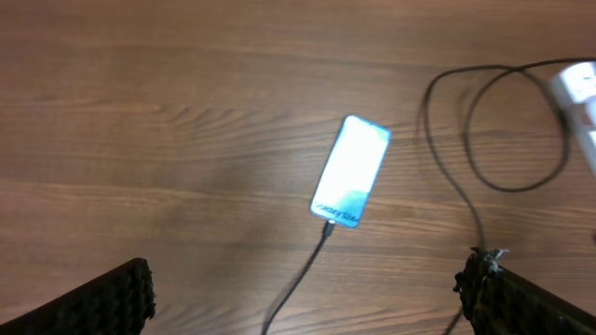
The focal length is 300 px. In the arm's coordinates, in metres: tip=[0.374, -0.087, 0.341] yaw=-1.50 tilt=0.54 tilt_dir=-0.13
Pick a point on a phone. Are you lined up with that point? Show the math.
Phone: pixel (350, 171)
Going straight down, the gripper lands at: (269, 208)
Error right in the picture: about 0.117 m
Error up in the picture: about 0.055 m
Picture right, in the arm's axes = (cos(yaw), sin(yaw)) = (cos(-1.50), sin(-1.50)) = (0.071, -0.997)
Picture up, in the arm's axes = (-sin(yaw), cos(yaw)) = (0.997, 0.071)
Move = error right * picture right + error up * picture up = 0.117 * (0.071, -0.997) + 0.055 * (0.997, 0.071) = (0.063, -0.113) m
New position = tip + move = (0.374, -0.087) + (0.063, -0.113) = (0.437, -0.200) m
Distance to move = sqrt(0.063^2 + (-0.113)^2) = 0.129 m
Lined up (within 0.02 m)? 0.129 >= 0.02, so no
